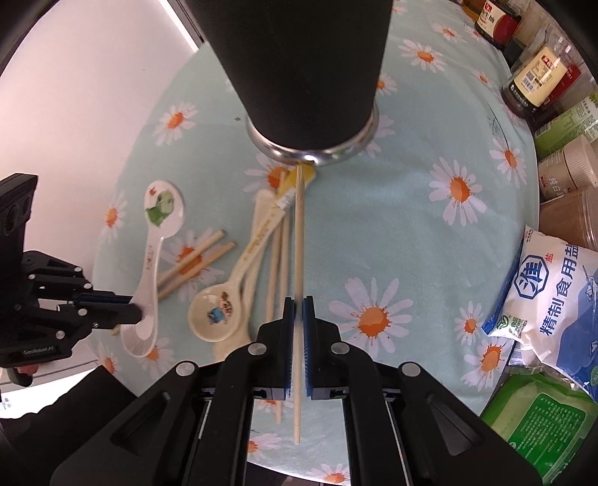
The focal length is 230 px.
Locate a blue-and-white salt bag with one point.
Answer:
(549,299)

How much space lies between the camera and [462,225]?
15.5cm

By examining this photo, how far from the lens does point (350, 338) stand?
0.161 metres

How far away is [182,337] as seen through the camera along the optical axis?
17.9cm

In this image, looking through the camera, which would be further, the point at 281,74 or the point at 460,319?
the point at 460,319

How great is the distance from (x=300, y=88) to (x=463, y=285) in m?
0.185

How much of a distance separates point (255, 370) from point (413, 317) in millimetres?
134

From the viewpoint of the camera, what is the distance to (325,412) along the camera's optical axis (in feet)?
0.514

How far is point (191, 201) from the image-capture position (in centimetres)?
18.9

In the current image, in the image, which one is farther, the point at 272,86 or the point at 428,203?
the point at 428,203

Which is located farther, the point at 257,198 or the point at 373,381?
the point at 257,198

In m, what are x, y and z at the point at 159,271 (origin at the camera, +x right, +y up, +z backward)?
(-0.128, -0.021, -0.187)

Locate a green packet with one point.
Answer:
(538, 423)

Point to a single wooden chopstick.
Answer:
[298,239]

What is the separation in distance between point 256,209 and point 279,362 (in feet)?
0.416

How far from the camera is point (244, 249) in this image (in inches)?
7.00

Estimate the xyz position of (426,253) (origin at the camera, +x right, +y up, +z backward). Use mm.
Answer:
(101, -4, -159)

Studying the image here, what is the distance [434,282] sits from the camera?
15.6 cm

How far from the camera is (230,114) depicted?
0.634 ft

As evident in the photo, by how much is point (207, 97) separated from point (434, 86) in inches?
9.85
